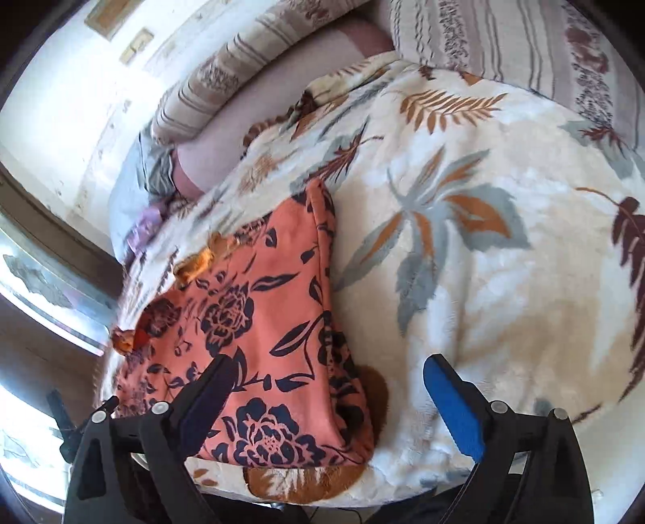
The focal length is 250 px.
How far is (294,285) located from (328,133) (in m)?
0.316

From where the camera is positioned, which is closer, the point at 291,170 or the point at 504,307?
the point at 504,307

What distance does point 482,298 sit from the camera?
11.9 cm

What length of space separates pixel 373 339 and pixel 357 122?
0.325 m

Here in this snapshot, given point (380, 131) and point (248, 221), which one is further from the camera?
point (248, 221)

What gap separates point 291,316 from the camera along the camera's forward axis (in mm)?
161

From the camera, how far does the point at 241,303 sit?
0.202 m

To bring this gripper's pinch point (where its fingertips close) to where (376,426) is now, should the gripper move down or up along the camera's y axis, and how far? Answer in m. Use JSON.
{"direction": "down", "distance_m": 0.047}

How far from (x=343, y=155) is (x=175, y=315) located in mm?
298

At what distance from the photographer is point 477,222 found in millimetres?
136

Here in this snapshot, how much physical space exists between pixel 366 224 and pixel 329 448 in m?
0.168

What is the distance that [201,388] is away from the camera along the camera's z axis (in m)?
0.077

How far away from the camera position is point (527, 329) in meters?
0.097

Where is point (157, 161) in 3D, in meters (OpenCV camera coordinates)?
(-0.604, -0.434, 0.651)

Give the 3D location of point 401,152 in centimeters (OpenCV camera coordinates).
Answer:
(7.8, -13.7, 22.5)

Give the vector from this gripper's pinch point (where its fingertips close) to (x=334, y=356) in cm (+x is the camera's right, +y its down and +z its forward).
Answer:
(0.4, 0.7, 1.5)

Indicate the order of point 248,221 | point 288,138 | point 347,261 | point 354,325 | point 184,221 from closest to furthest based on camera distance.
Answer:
point 354,325 → point 347,261 → point 248,221 → point 288,138 → point 184,221

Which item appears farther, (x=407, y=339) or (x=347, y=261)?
(x=347, y=261)

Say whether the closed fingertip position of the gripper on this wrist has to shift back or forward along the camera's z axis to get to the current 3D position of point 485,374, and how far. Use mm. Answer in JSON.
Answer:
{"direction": "back", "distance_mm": 26}

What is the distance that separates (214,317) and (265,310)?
0.245ft

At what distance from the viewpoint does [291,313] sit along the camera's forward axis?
163 mm

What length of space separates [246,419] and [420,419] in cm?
10.7

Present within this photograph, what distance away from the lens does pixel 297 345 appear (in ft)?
0.479

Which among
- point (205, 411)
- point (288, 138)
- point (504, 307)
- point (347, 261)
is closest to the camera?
point (205, 411)

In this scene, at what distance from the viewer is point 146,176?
655mm

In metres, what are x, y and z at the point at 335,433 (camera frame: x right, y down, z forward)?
(0.004, 0.074, 0.107)

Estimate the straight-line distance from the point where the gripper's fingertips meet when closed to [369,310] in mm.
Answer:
46
